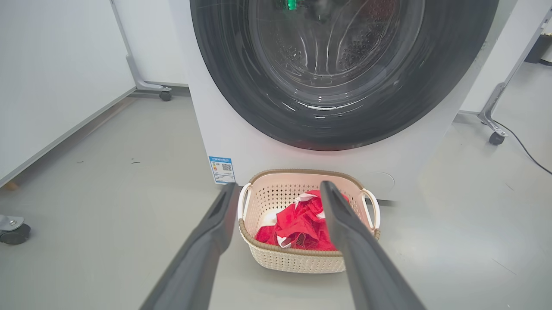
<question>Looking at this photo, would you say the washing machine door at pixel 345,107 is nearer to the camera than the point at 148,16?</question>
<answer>Yes.</answer>
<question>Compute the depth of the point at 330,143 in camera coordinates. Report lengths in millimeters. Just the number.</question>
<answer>464</answer>
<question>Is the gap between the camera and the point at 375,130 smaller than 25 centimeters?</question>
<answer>No.</answer>
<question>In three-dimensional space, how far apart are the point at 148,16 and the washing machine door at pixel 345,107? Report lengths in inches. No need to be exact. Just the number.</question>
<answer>40</answer>
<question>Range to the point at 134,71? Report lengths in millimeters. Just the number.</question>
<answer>1053</answer>
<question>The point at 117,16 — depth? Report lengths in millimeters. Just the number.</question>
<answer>908</answer>
